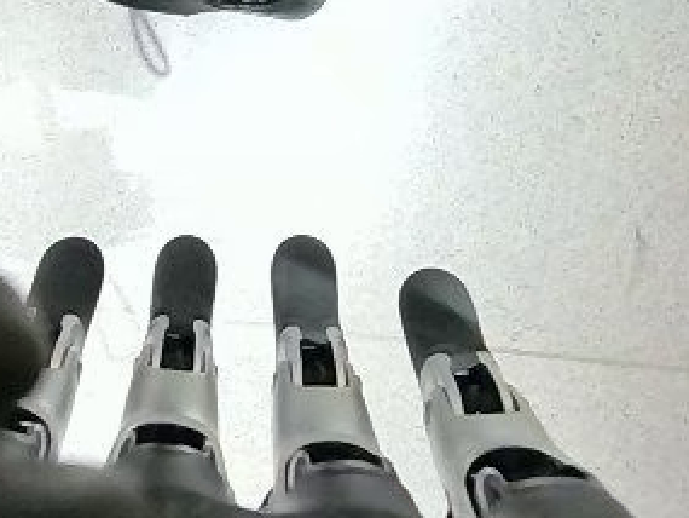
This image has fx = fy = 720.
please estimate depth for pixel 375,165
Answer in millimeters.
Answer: 530 mm
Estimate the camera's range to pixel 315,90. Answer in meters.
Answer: 0.504 m
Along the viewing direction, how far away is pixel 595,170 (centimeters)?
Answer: 59.0 cm
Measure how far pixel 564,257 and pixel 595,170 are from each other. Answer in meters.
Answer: 0.068 m
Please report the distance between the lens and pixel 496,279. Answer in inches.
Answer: 22.9 in
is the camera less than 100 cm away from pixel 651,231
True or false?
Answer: True
